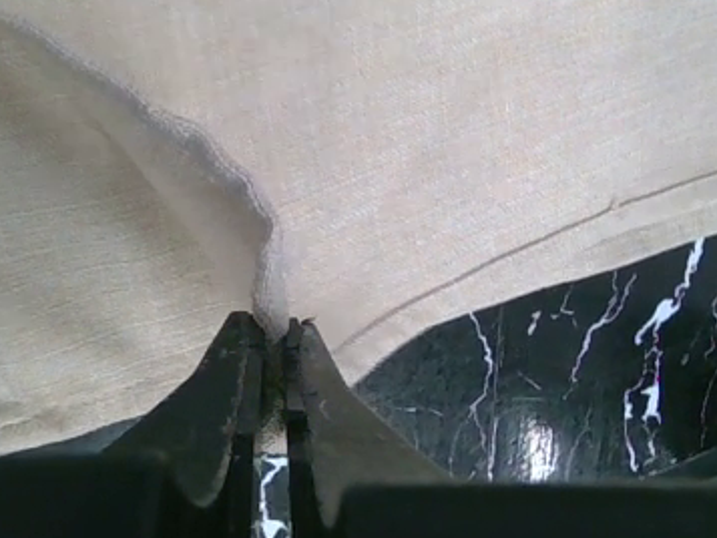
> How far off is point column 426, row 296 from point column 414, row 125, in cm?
5.3 cm
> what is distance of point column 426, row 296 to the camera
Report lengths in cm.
23.6 cm
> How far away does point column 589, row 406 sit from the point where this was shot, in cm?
29.6 cm
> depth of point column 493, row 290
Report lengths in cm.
25.0 cm
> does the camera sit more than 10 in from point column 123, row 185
nope
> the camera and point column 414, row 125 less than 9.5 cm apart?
nope
